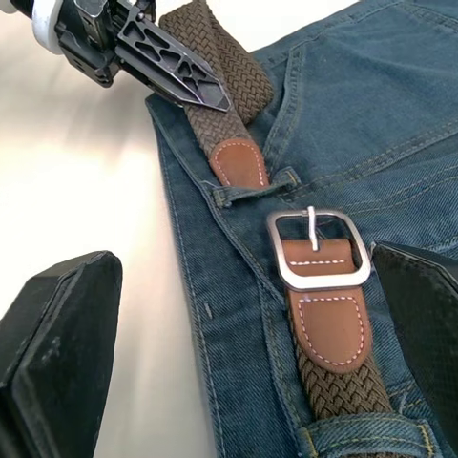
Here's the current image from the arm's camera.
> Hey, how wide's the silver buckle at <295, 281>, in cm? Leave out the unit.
3.8
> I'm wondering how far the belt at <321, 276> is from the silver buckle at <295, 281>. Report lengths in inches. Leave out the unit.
0.4
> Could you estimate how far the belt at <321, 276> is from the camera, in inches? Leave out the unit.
6.0
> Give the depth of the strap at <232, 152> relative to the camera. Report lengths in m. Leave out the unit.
0.210
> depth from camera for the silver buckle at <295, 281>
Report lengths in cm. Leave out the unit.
15.0
